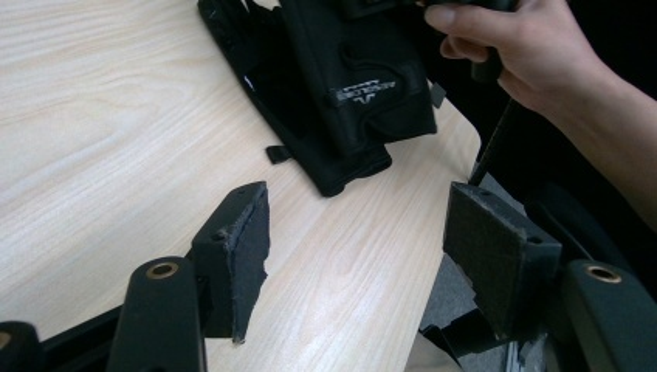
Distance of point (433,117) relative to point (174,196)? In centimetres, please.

roughly 19.2 centimetres

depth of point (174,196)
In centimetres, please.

roughly 19.2 centimetres

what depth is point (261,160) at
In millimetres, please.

roughly 235 millimetres

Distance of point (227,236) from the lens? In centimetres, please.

roughly 7.1 centimetres

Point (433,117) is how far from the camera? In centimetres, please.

roughly 26.1 centimetres

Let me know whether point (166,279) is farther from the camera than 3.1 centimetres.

yes

